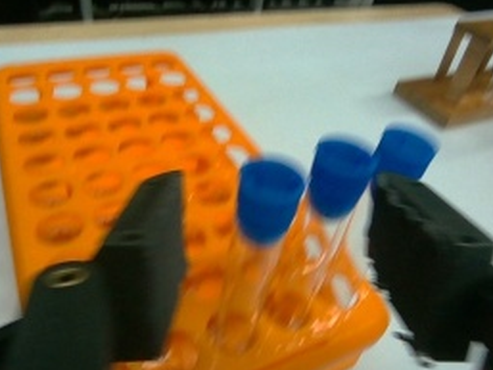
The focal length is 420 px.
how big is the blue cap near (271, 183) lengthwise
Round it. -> 0.02 m
